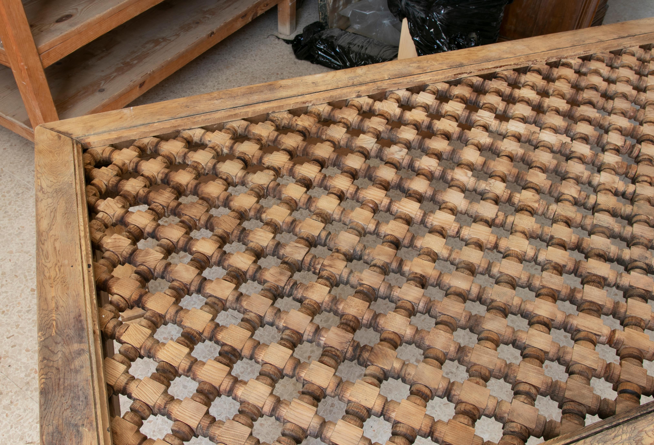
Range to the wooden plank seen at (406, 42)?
~103.9 in

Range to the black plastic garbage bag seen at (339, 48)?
~122.5 in

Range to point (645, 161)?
~73.9 in

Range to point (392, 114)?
~75.5 in

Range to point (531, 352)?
~64.3 in

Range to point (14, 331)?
~87.8 in

